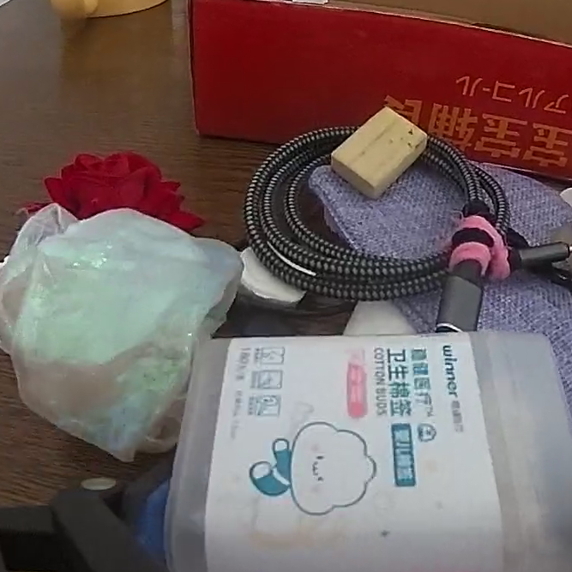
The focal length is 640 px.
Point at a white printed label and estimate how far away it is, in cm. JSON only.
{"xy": [351, 502], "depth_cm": 11.0}
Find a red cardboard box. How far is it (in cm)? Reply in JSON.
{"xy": [556, 68], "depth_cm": 24.3}
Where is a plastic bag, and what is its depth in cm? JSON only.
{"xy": [103, 308], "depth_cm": 13.4}
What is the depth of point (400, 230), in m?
0.220
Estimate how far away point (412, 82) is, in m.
0.257
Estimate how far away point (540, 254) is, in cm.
20.6
